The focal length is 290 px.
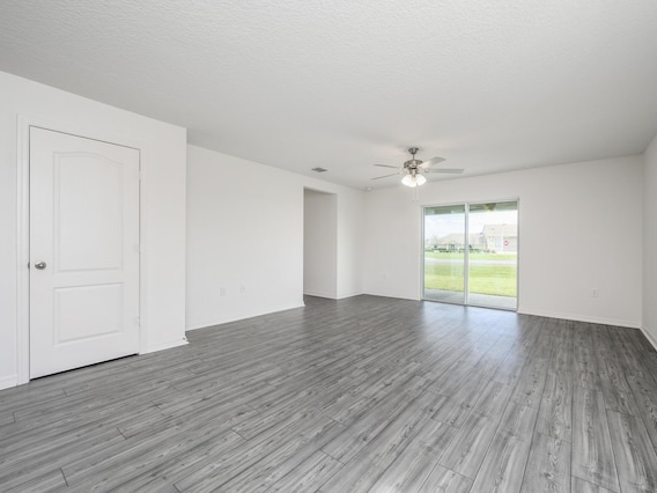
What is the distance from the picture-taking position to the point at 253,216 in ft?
17.1

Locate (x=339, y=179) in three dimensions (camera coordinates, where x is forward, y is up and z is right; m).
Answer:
(6.39, 1.46, 0.26)

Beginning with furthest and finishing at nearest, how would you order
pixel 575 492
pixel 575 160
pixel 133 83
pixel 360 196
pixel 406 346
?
1. pixel 360 196
2. pixel 575 160
3. pixel 406 346
4. pixel 133 83
5. pixel 575 492

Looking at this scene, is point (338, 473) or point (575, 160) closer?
point (338, 473)

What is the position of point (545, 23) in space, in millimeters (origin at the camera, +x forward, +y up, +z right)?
(1795, 1415, 1383)

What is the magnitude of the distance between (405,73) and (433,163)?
166 cm

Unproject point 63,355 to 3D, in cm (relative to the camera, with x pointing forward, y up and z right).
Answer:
(294, -106, -256)

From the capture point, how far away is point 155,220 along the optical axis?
11.5 feet

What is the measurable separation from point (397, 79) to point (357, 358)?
2803mm

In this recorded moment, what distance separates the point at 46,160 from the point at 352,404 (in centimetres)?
353

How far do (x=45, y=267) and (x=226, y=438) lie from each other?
7.92ft

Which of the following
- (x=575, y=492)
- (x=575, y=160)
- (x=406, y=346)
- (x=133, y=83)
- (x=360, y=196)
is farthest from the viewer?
(x=360, y=196)

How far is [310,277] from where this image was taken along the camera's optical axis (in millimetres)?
7486

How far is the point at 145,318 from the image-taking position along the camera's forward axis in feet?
11.3

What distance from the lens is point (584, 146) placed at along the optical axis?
13.1 ft

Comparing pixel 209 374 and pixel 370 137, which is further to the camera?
pixel 370 137

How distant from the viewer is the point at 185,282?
408 centimetres

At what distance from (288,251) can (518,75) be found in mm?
4476

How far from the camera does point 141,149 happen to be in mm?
3422

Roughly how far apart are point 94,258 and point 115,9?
2.30m

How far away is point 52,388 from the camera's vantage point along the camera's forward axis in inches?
104

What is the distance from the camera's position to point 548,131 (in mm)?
3474

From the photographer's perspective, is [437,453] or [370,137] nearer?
[437,453]
